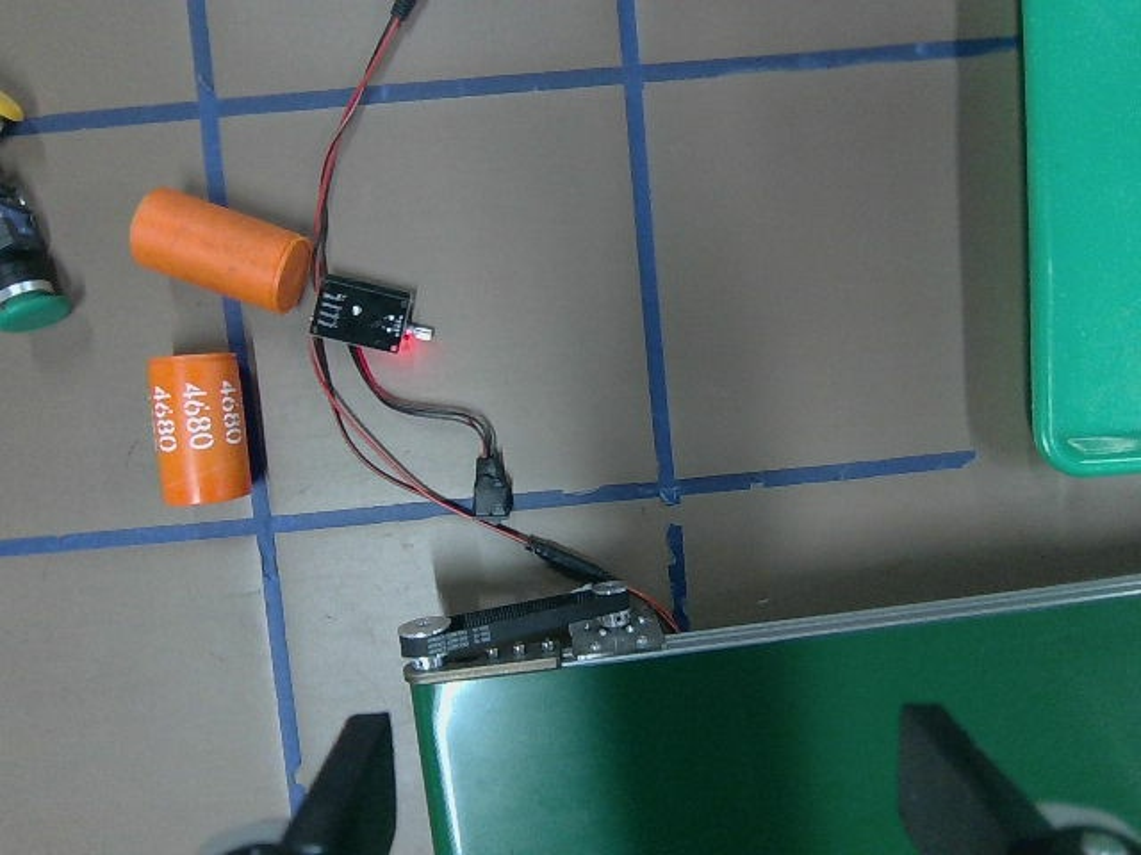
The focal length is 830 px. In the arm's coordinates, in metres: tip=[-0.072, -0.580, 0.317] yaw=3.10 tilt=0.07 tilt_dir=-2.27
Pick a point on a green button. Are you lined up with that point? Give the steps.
Green button: pixel (25, 312)
Where the gripper would land: (578, 495)
Offset right in the picture ≈ -0.298 m
Offset up in the picture ≈ 0.111 m
Picture right, in the arm's axes = (cos(yaw), sin(yaw)) = (cos(3.10), sin(3.10)) = (-0.999, 0.042)
Picture up, in the arm's axes = (-sin(yaw), cos(yaw)) = (-0.042, -0.999)
Move = offset right · picture right + offset up · picture up = -0.298 · (-0.999, 0.042) + 0.111 · (-0.042, -0.999) = (0.293, -0.123) m
New position = tip + move = (-0.072, -0.580) + (0.293, -0.123) = (0.221, -0.703) m
Length of the move = √(0.293² + (-0.123)²) = 0.318 m
Lined up (within 0.02 m)? 0.318 ≥ 0.02, so no
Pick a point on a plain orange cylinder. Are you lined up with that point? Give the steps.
Plain orange cylinder: pixel (188, 239)
Where the gripper would land: (578, 495)
Offset right in the picture ≈ -0.199 m
Offset up in the picture ≈ 0.145 m
Picture right, in the arm's axes = (cos(yaw), sin(yaw)) = (cos(3.10), sin(3.10)) = (-0.999, 0.042)
Picture up, in the arm's axes = (-sin(yaw), cos(yaw)) = (-0.042, -0.999)
Move = offset right · picture right + offset up · picture up = -0.199 · (-0.999, 0.042) + 0.145 · (-0.042, -0.999) = (0.193, -0.153) m
New position = tip + move = (-0.072, -0.580) + (0.193, -0.153) = (0.121, -0.733) m
Length of the move = √(0.193² + (-0.153)²) = 0.246 m
Lined up (within 0.02 m)? 0.246 ≥ 0.02, so no
